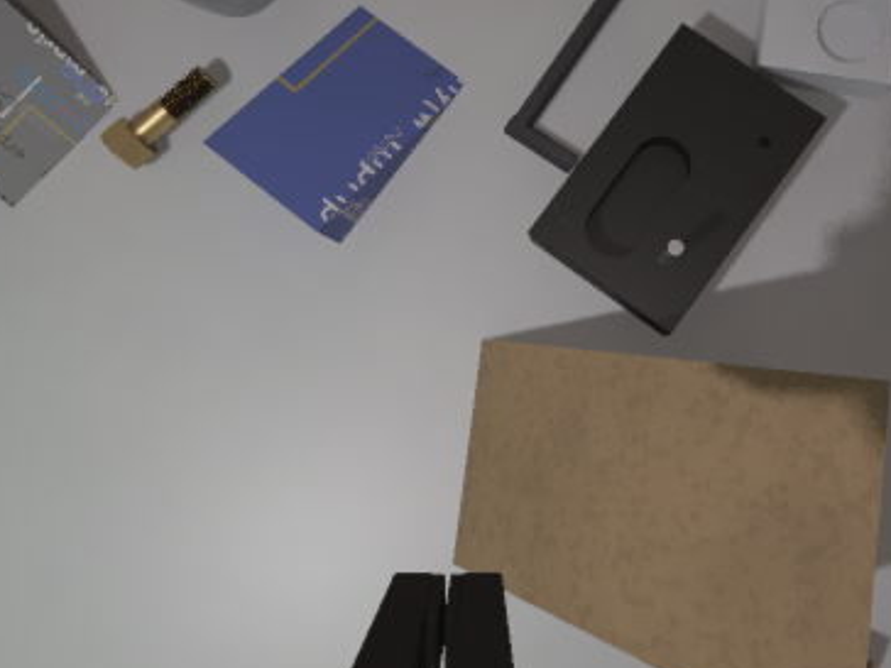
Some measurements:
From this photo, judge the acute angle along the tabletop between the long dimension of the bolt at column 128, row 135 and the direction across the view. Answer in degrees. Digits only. 41
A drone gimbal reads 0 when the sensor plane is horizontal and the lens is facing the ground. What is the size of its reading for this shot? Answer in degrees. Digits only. 10
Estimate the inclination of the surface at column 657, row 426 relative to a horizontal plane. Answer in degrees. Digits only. 48
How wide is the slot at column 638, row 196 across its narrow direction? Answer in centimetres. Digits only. 2.2
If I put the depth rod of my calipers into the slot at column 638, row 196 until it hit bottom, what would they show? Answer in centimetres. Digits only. 1.2
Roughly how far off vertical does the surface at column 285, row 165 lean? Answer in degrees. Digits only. 70
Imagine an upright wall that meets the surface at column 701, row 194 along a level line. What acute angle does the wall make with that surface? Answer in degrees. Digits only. 90
